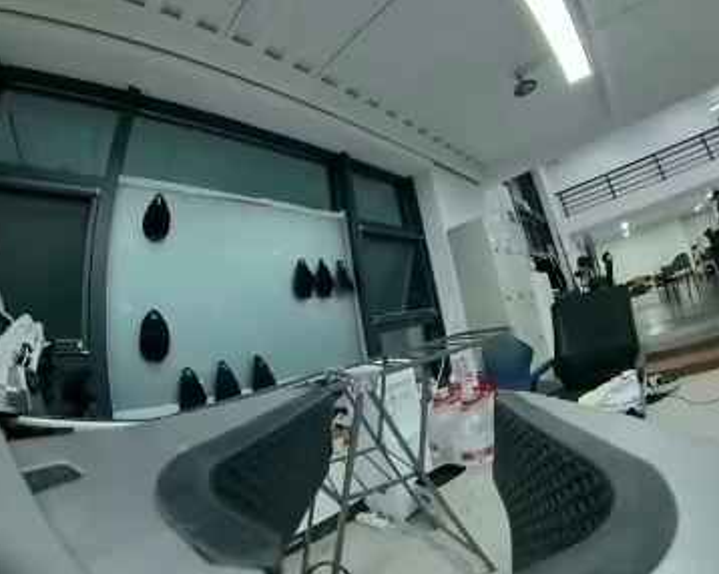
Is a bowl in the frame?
no
